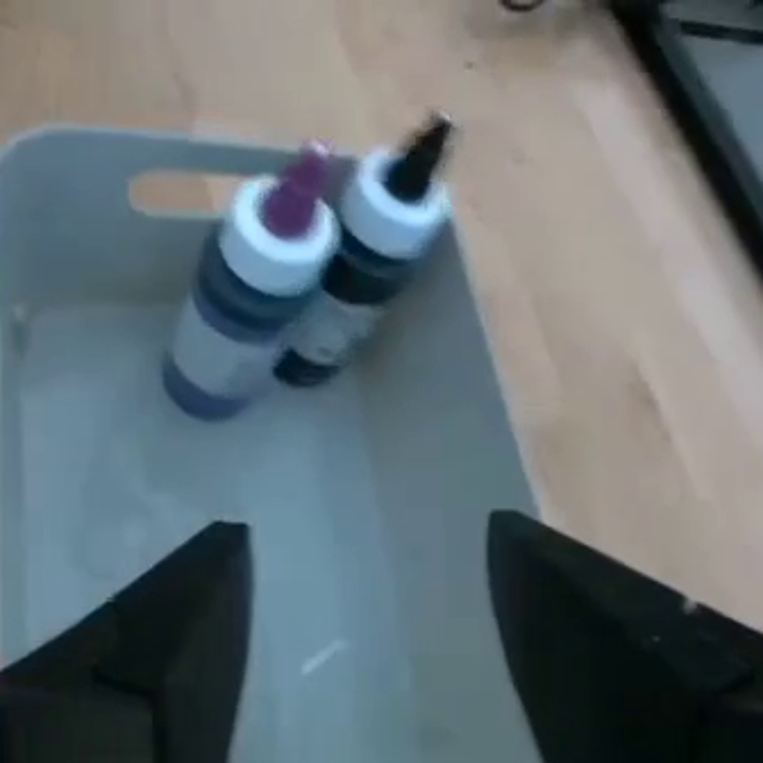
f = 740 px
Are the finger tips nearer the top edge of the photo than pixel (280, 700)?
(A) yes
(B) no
A
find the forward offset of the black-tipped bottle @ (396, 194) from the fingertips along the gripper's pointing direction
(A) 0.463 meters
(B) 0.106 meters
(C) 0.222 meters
B
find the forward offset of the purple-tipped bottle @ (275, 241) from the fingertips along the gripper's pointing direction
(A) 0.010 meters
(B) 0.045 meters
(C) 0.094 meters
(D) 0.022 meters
C
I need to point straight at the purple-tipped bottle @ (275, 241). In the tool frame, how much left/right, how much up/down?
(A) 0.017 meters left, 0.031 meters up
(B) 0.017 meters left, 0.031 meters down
A
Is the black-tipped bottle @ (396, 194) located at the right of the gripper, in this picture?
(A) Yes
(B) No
A
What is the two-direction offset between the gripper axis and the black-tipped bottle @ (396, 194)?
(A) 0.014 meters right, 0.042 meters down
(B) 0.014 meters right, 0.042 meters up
B
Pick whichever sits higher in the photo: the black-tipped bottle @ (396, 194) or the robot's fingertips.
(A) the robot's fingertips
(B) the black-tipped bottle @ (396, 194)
B
